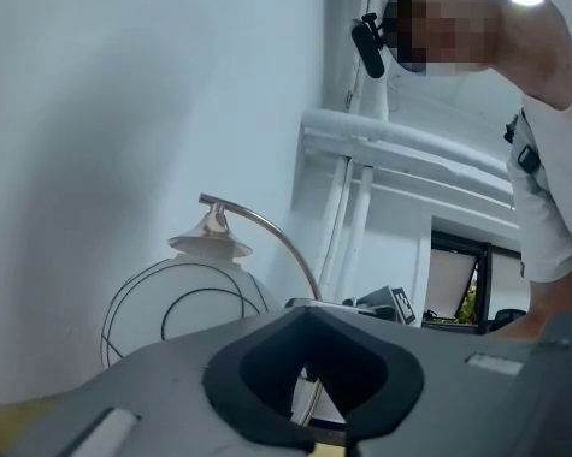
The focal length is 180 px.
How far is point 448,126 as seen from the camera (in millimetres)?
1298

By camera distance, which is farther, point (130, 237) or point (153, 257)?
point (153, 257)

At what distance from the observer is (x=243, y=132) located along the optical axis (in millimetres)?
518

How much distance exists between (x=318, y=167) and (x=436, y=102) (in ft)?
5.433

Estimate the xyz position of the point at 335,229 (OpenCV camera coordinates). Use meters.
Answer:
(0.316, 0.007, 1.140)

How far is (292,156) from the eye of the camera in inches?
41.99

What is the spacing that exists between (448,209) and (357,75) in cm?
142.7

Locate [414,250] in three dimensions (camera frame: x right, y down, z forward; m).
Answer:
(0.972, 0.188, 1.200)

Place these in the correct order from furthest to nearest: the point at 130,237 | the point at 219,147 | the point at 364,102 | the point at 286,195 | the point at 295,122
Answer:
1. the point at 364,102
2. the point at 286,195
3. the point at 295,122
4. the point at 219,147
5. the point at 130,237

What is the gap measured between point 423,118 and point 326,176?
1242mm

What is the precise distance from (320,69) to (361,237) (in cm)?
132.5

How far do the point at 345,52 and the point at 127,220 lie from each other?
2244mm

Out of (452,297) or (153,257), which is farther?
(452,297)

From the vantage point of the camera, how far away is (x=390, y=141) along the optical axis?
95.6cm

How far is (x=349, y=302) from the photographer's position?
0.881 ft

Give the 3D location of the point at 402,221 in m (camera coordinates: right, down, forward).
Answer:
(0.915, -0.037, 1.270)

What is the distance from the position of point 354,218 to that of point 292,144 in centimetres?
62.5

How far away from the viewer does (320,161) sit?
58.73 inches

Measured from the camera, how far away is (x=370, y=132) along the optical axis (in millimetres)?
968

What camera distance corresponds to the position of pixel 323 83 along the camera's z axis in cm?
126.6

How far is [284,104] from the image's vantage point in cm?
72.6

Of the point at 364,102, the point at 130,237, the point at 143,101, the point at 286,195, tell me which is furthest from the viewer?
the point at 364,102

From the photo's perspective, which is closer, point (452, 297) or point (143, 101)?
point (143, 101)
